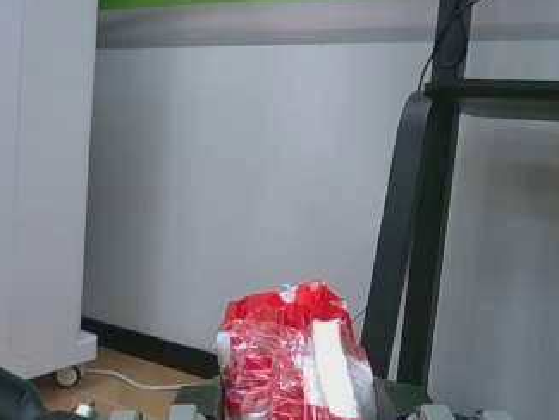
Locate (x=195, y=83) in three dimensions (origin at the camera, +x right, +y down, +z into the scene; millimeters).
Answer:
(-173, -257, 1387)

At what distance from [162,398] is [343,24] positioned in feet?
2.507

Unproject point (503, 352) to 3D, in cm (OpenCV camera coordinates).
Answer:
(36.0, 23.0, 108.1)

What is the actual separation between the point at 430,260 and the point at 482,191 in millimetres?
175

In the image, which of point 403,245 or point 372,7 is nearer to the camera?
point 403,245

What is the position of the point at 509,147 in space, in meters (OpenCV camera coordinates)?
(0.362, -0.097, 1.070)

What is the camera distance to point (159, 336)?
146.0cm

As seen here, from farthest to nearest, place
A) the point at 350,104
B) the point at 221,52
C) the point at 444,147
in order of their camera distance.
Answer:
the point at 221,52, the point at 350,104, the point at 444,147

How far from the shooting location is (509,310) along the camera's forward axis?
1074 millimetres

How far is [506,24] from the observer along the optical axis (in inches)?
42.21

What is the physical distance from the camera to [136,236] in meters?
1.484

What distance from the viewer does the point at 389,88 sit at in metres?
1.173

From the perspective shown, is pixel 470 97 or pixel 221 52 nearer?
pixel 470 97

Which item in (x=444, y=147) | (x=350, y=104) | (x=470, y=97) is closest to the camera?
(x=470, y=97)

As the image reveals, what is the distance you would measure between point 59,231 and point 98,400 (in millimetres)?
321

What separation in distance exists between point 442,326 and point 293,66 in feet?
1.782

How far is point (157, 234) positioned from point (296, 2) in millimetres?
561

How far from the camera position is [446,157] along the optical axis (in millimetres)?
987

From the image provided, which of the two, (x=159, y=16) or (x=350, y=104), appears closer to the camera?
(x=350, y=104)

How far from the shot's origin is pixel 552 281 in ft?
3.416

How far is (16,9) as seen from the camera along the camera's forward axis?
1.043 meters

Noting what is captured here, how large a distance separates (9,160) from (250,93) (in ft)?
1.560

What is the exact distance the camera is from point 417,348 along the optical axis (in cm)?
101.3
